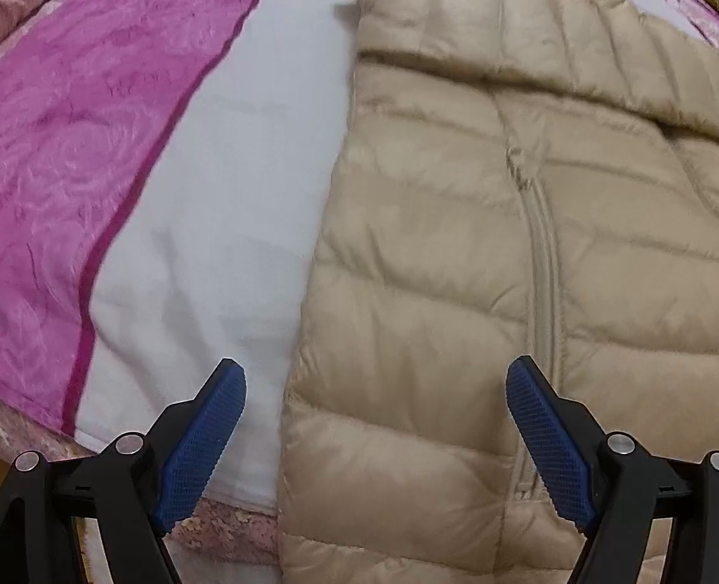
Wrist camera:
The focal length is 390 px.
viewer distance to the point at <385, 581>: 0.106 m
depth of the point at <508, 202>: 0.156 m
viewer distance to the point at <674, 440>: 0.110 m
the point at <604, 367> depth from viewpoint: 0.124 m
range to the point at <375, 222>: 0.145 m
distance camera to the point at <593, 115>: 0.189 m
